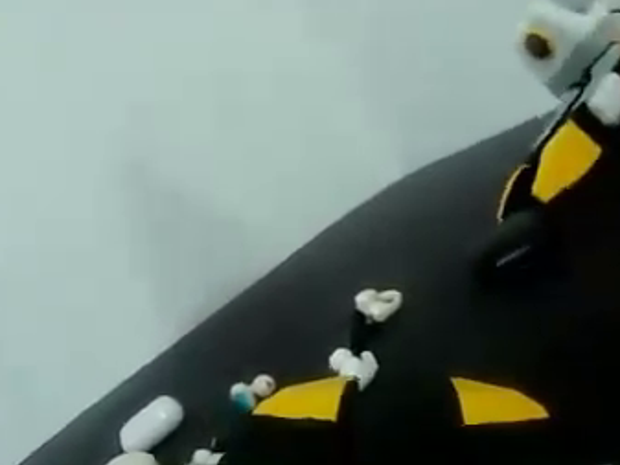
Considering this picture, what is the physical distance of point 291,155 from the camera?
0.808 metres

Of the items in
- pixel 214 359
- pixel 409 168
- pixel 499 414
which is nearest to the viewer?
pixel 499 414

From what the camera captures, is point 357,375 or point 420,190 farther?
point 420,190

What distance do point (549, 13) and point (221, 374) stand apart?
1.243 ft

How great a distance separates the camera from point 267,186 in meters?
0.763

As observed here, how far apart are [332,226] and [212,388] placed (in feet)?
1.709

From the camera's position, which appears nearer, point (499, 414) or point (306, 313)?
point (499, 414)

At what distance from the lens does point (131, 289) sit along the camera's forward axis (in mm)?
587

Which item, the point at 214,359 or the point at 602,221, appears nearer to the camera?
the point at 602,221

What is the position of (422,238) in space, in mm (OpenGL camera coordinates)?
(101, -6, -341)

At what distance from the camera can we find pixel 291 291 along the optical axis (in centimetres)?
45.5

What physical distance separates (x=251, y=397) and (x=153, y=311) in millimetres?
449

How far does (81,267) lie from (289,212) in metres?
0.416

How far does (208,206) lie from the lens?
0.691 m

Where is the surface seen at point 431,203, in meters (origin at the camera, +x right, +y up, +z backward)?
(0.145, 0.035, -0.451)

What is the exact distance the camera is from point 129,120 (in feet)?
2.076

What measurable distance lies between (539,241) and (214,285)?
576mm

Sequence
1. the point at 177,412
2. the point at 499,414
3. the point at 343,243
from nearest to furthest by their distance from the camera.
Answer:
the point at 499,414 → the point at 177,412 → the point at 343,243

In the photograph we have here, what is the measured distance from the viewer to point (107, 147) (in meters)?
0.603

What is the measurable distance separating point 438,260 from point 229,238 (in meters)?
0.494

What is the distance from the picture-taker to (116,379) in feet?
1.760

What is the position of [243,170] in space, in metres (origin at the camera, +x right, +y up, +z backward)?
(-0.131, 0.117, -0.742)

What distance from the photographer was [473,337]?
0.511ft
